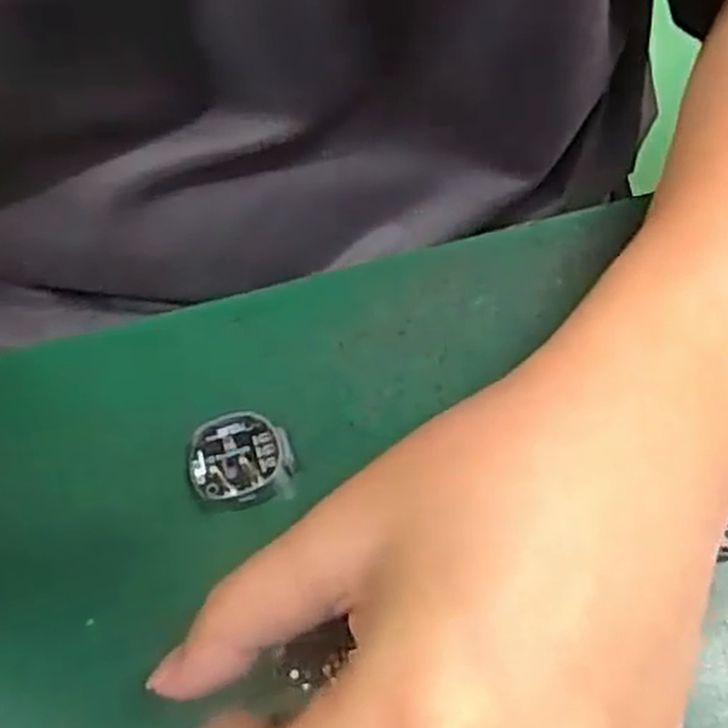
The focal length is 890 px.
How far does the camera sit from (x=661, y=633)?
17.0 cm

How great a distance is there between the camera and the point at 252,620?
7.86 inches

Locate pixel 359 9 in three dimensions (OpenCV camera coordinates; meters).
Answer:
(0.000, -0.096, 0.252)

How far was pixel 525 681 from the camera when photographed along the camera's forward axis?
0.488 feet

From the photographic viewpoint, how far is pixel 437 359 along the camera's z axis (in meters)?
0.278

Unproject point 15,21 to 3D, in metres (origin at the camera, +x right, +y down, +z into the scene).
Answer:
(-0.082, -0.082, 0.237)

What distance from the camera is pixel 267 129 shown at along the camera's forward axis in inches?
11.21

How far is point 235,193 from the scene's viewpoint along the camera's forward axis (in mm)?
305

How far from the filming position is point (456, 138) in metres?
0.289

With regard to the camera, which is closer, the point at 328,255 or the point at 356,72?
the point at 356,72

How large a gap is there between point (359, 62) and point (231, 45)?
1.41 inches

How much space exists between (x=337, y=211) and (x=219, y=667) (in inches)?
6.50

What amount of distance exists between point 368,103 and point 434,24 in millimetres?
33

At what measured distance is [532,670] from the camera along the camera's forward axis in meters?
0.150

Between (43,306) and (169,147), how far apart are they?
91 millimetres

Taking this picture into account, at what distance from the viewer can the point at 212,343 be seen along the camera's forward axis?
301 mm

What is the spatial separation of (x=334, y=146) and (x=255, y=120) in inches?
0.99

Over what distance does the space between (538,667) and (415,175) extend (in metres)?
0.191

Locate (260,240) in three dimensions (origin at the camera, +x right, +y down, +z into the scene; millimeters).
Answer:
(-34, -42, 319)
